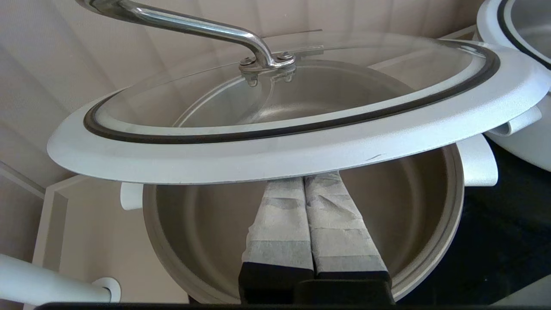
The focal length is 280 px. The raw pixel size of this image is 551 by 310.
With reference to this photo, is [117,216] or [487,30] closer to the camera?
[487,30]

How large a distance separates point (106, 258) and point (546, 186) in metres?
0.585

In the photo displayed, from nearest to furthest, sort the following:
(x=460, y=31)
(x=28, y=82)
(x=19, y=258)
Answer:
(x=28, y=82) < (x=19, y=258) < (x=460, y=31)

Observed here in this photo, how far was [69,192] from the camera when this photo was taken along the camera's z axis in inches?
18.03

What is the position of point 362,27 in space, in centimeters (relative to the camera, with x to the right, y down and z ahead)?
(14.9, -22.3, 47.4)

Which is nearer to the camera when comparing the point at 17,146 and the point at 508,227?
the point at 508,227

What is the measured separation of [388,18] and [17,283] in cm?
59.7

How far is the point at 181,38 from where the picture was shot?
38.0cm

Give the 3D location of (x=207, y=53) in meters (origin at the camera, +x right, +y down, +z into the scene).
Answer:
(-0.099, -0.153, 0.407)

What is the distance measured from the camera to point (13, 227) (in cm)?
40.3

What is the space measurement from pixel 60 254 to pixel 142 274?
0.145 m

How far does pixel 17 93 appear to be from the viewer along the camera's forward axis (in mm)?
349

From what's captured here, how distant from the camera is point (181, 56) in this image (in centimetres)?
39.6

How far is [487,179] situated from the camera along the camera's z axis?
0.278 metres

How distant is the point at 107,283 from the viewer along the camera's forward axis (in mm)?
362

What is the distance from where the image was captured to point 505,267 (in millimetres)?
302

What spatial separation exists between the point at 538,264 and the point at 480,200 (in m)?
0.082

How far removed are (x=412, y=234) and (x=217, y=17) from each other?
36.2 centimetres

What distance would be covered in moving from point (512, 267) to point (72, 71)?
57.0 centimetres

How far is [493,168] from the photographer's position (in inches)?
10.89

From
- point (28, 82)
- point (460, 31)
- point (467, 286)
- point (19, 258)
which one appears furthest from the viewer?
point (460, 31)

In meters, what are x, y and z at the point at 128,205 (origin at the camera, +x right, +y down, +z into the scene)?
(-0.171, 0.055, 0.323)

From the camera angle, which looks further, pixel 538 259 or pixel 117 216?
pixel 117 216
